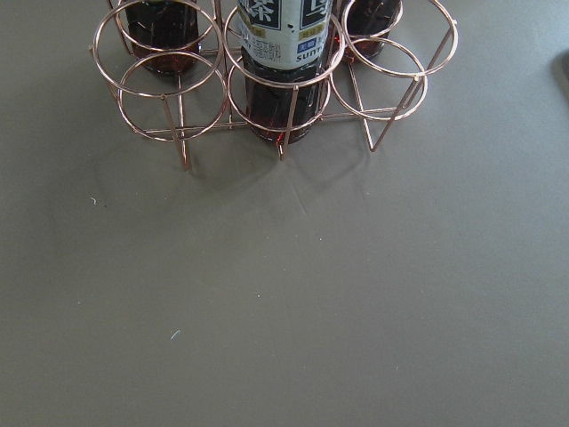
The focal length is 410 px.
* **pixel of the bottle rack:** (292, 85)
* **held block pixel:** no held block visible
